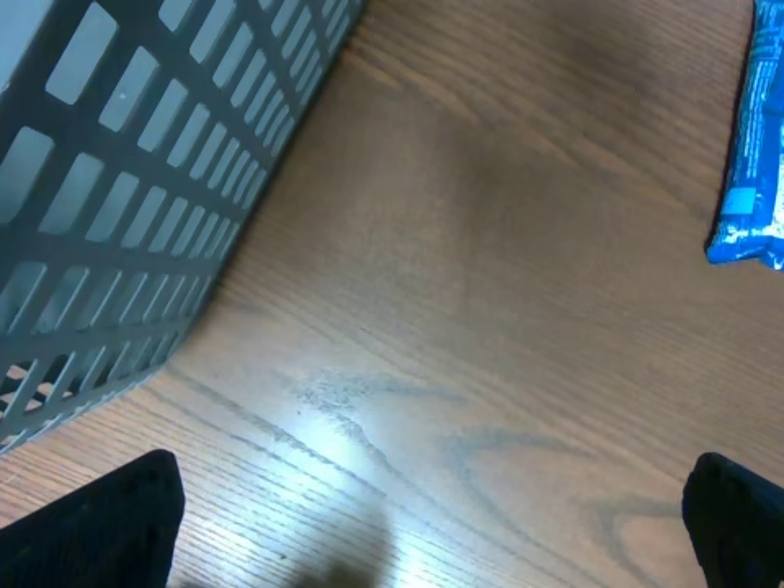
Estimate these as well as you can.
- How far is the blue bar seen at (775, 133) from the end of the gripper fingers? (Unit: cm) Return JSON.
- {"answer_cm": 37.0}
